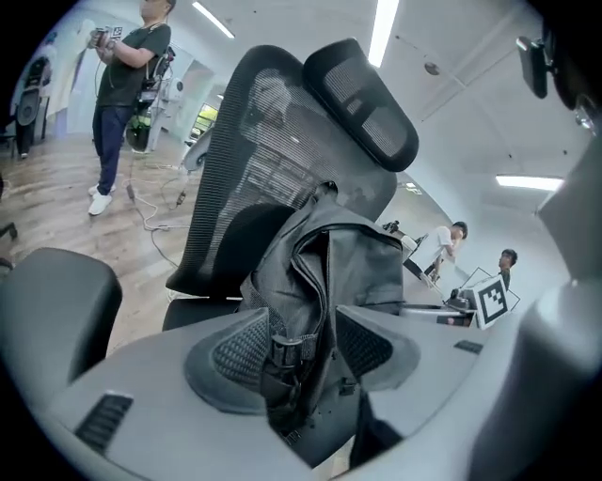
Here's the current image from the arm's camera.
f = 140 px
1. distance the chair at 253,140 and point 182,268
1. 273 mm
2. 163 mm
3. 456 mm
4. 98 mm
1
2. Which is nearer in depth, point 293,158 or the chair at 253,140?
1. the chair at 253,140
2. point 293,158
1
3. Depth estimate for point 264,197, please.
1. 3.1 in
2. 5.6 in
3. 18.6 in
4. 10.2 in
4
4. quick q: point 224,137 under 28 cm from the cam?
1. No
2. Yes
2
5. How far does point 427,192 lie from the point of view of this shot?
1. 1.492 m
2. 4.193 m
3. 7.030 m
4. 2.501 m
4
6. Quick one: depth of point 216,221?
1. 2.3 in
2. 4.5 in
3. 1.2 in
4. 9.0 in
4
